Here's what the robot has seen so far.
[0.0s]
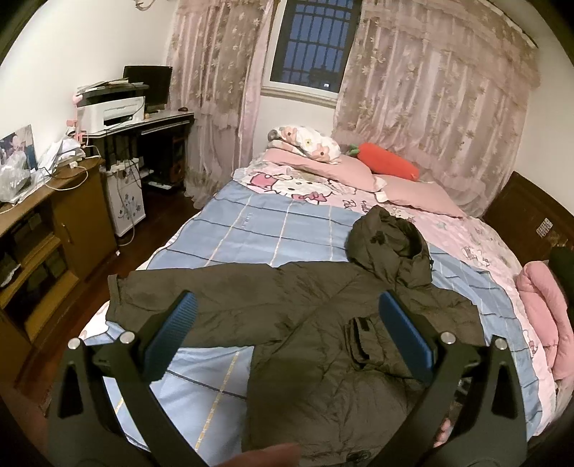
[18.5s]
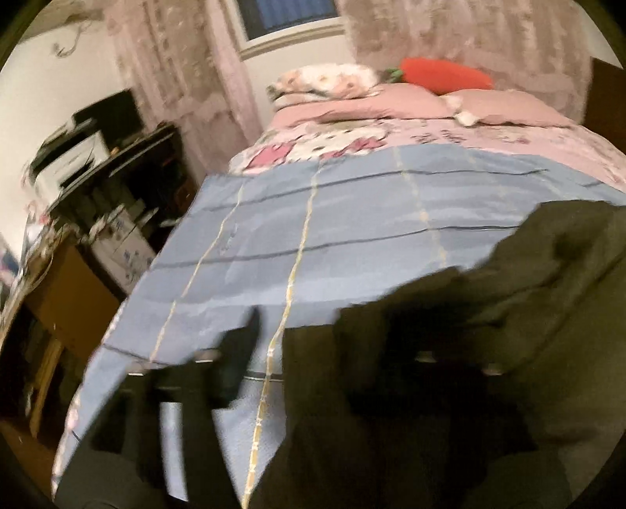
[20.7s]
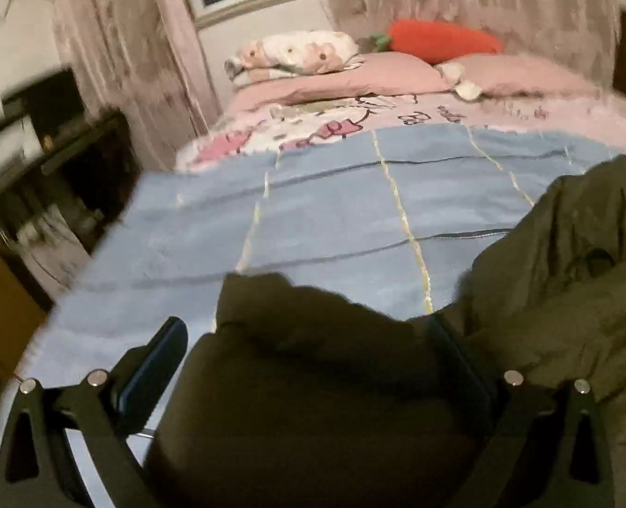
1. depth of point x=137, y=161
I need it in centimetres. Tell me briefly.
125.7 cm.
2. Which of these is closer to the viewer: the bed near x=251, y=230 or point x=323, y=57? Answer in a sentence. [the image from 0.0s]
I'd say the bed near x=251, y=230.
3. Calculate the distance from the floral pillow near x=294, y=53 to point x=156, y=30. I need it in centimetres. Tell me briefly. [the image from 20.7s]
Estimated: 71.1 cm.
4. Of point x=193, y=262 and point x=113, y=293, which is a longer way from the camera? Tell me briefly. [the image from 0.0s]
point x=193, y=262
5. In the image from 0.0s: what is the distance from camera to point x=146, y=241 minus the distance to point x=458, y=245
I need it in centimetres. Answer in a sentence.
Point x=146, y=241 sits 37.5 cm further back.
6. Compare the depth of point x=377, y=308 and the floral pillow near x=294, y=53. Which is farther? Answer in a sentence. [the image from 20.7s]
My answer is the floral pillow near x=294, y=53.
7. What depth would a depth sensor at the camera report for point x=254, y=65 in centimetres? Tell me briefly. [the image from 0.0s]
Close to 122.6 cm.
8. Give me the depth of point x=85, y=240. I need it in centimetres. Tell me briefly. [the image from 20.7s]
Close to 109.8 cm.
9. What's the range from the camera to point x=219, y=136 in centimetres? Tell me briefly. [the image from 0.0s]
Looks like 145.2 cm.
